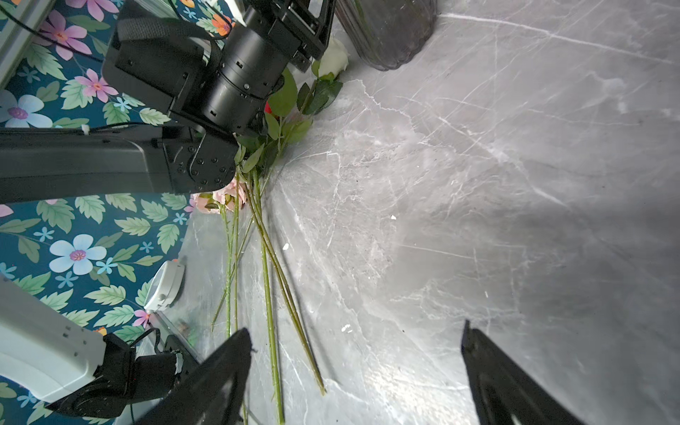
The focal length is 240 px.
nearest to tool tip (the stem at 265,270 vs the white rose at 334,61):
the stem
